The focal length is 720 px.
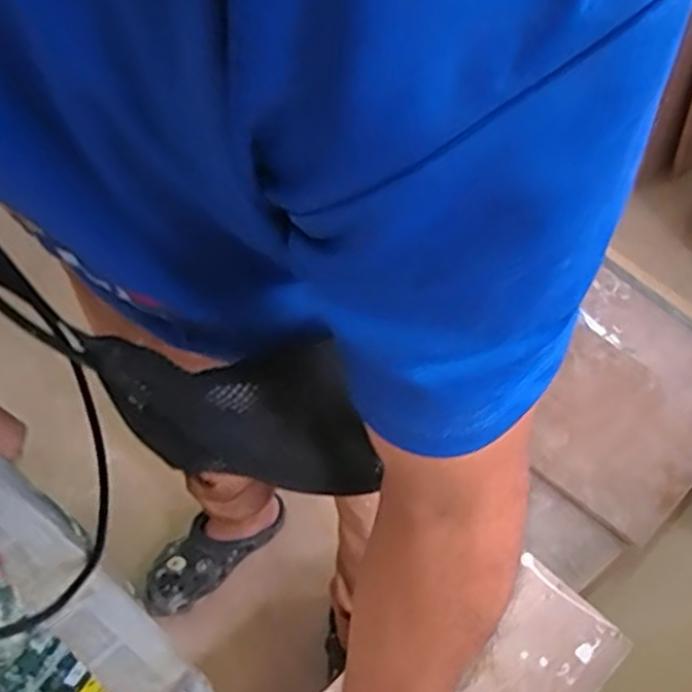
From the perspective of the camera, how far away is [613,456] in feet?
3.867

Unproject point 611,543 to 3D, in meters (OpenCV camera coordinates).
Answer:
(0.436, 0.326, 1.107)

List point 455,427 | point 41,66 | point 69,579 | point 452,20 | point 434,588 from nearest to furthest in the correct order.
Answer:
point 452,20
point 41,66
point 455,427
point 434,588
point 69,579

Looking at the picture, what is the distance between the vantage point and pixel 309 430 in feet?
1.287

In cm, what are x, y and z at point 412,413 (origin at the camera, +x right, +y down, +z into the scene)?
(2.3, 2.3, 23.6)

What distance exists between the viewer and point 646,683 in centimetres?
106.3

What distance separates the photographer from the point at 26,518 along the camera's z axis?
46.0 cm

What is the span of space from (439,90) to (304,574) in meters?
1.135

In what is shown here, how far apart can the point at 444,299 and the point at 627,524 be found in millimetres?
1070

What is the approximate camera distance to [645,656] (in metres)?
1.092

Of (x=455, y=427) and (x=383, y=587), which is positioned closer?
(x=455, y=427)

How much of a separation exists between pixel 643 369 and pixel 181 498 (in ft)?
2.866

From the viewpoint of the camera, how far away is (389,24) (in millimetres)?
129

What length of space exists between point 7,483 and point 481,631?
0.963ft

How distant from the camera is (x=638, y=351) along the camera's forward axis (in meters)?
1.392

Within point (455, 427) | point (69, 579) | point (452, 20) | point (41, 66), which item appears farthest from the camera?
point (69, 579)

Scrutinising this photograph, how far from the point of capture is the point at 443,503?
330mm

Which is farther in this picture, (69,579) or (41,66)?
(69,579)

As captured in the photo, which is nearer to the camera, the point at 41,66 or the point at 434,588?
the point at 41,66

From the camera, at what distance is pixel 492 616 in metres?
0.342

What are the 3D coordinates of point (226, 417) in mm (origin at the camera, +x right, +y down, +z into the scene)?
(-57, 38, 375)

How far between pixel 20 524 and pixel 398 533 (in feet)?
0.791

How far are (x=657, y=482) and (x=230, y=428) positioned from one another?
98.4cm
